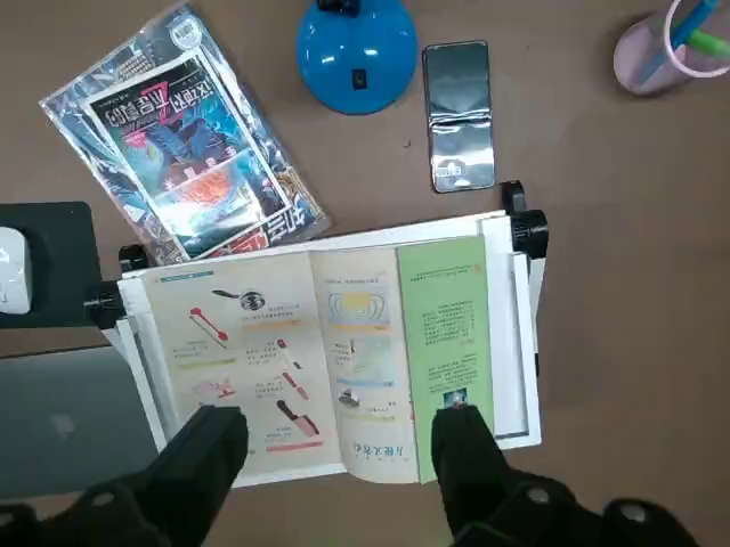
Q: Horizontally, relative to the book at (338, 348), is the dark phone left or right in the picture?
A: Right.
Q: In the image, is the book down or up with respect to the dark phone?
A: Down.
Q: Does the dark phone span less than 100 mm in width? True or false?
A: True.
